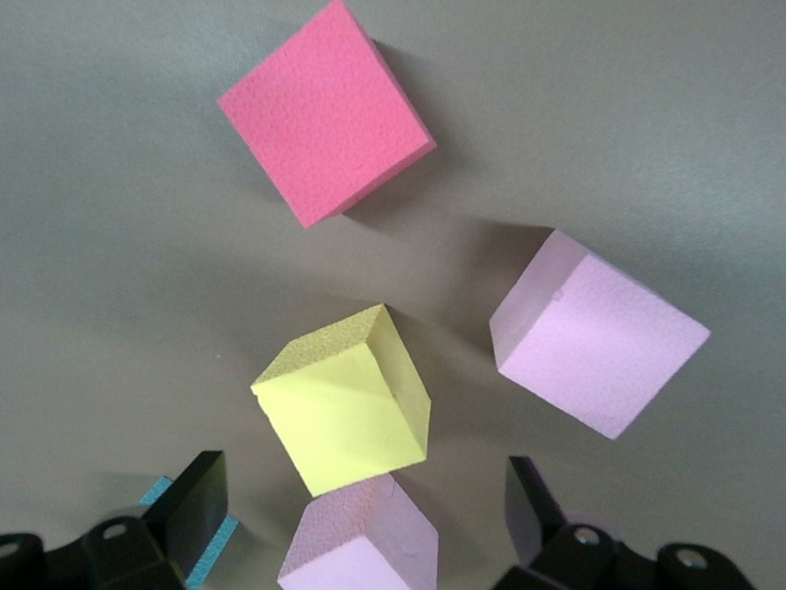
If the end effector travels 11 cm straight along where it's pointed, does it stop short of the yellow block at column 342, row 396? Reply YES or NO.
NO

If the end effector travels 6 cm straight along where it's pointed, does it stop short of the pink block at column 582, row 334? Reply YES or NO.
NO

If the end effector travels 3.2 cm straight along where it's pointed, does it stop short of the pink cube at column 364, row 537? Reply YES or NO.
YES

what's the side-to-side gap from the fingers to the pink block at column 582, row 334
Estimate: 85 mm to the right.

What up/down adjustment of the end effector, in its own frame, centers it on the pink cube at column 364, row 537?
The gripper should go 62 mm down.

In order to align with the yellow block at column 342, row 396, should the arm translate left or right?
Hmm, left.

